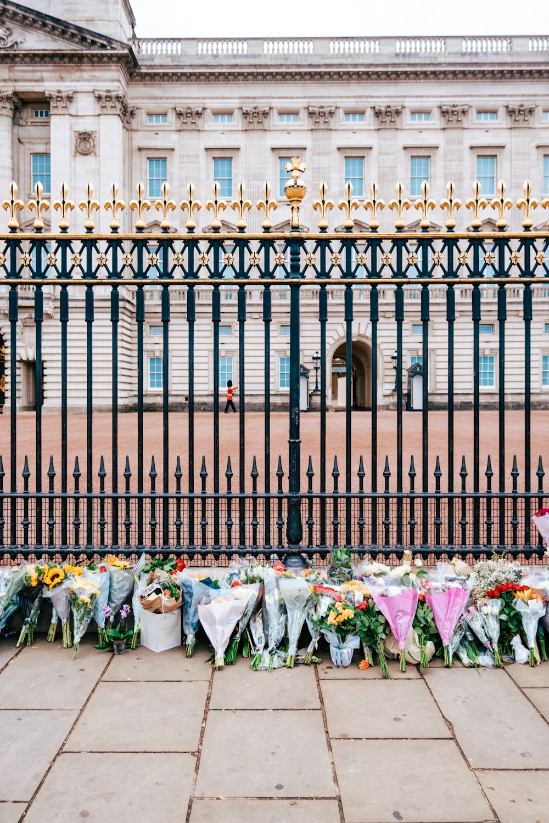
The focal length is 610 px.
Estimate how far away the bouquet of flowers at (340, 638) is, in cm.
325.8
